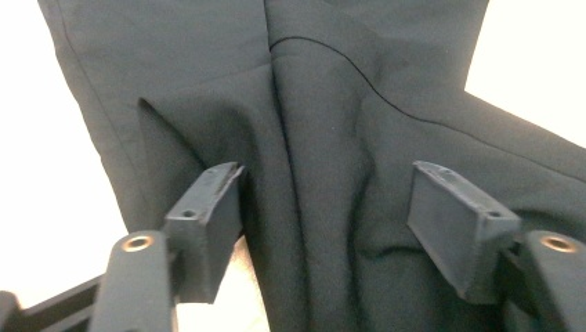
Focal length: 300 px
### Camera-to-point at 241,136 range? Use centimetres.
10.9 cm

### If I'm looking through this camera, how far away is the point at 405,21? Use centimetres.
18.4 cm

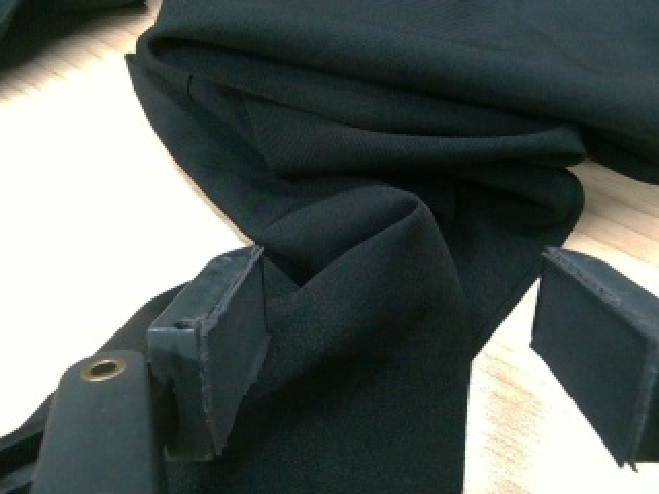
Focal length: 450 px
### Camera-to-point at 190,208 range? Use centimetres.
17.2 cm

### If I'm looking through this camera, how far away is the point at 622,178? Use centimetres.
16.4 cm

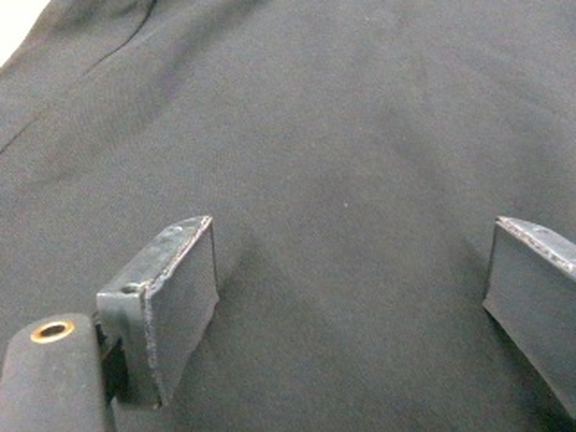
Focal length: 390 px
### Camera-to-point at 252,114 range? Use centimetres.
17.4 cm

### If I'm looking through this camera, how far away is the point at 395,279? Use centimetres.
12.9 cm

